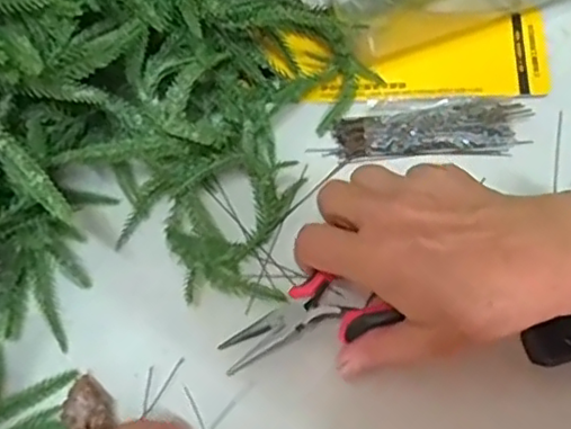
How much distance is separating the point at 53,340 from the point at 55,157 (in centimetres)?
10.2

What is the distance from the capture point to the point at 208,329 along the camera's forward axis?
39.0 centimetres

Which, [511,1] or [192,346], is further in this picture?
[511,1]

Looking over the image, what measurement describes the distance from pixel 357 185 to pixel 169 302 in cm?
13.0

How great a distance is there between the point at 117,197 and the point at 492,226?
24.2cm

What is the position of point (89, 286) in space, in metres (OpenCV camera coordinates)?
(-0.111, 0.041, 0.415)

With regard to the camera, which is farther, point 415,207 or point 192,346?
point 192,346

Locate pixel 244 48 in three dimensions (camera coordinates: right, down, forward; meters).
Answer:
(-0.025, -0.105, 0.435)

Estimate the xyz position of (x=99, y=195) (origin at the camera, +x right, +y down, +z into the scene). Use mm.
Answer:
(-113, -12, 441)

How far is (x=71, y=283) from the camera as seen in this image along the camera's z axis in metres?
0.41

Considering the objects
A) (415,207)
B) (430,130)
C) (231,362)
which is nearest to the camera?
(415,207)

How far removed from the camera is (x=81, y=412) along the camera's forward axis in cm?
35.5

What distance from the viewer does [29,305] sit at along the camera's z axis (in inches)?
16.23

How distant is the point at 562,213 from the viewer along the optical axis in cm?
29.1

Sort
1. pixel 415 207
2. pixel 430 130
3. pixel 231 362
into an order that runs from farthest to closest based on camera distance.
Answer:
pixel 430 130, pixel 231 362, pixel 415 207

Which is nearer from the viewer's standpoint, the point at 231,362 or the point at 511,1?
the point at 231,362

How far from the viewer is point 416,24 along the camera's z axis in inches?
17.49

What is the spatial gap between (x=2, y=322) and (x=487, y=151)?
0.29 m

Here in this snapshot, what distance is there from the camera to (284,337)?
0.37 m

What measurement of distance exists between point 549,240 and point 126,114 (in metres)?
0.25

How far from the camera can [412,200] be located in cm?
32.4

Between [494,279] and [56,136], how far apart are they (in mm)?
253

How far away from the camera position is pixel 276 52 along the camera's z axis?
45.6cm
